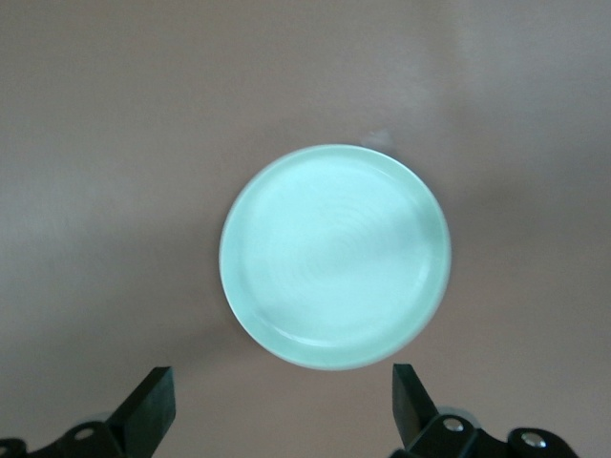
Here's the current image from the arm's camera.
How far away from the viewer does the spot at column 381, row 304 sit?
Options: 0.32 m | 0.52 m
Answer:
0.32 m
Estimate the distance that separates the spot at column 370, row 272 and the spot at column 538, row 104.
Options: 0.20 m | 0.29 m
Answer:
0.20 m
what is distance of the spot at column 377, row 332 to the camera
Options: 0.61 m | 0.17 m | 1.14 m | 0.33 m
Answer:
0.33 m
